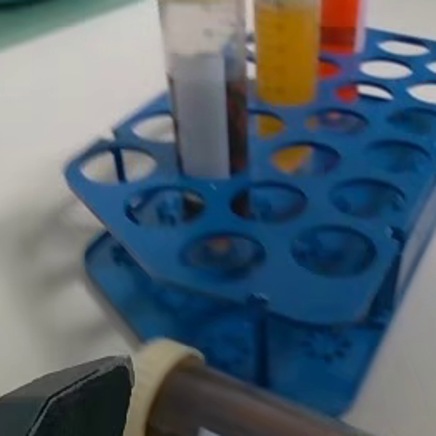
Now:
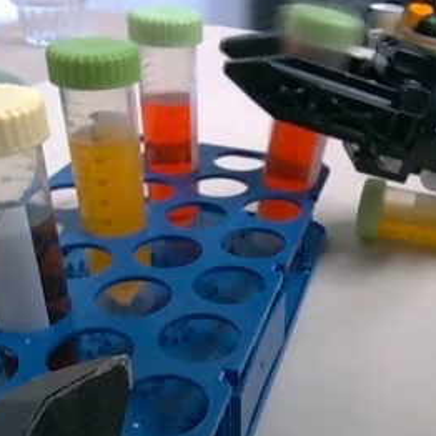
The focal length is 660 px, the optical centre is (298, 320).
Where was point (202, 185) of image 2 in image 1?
[368, 66]
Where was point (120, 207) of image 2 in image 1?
[295, 76]
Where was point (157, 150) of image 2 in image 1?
[324, 31]
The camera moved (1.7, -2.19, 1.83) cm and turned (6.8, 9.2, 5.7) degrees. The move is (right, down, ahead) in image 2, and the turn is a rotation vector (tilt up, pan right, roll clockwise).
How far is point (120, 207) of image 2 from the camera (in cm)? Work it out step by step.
Same point in image 1: (295, 76)
Lens distortion: small
Without the rotation = (295, 76) rotated by (-6.8, -9.2, -5.7) degrees = (170, 165)
Shift in x = 170 − 120 = 50 px
Pixels from centre = 170 − 298 = -128 px
Depth = (focal length × move right − pixels from centre × move ahead) / shift = (660 × 1.7 − (-128) × 1.83) / 50 = (1122 − (-234.24)) / 50 = 1356.24 / 50 = 27.1 cm
